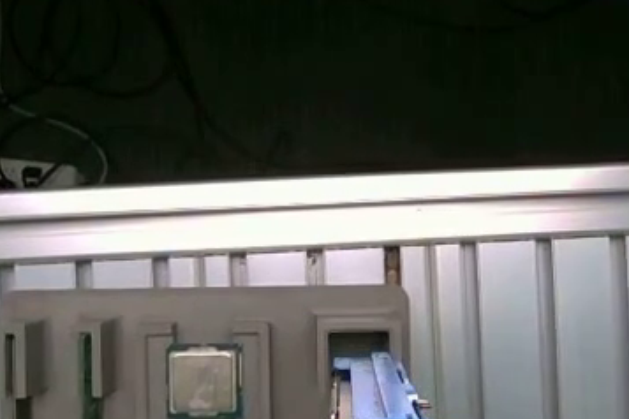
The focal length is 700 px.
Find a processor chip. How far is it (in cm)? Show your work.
Position in the image: (201, 370)
Edge pixels: (203, 345), (203, 418)
Size in the image = 418 - 345 = 73 px
Actual size ≈ 3.5 cm
Distance from the camera = focal length × actual size / size in the image = 700 × 3.5 / 73 = 33.6 cm
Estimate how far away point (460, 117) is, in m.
1.208
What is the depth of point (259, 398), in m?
0.343
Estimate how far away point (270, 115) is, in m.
1.198
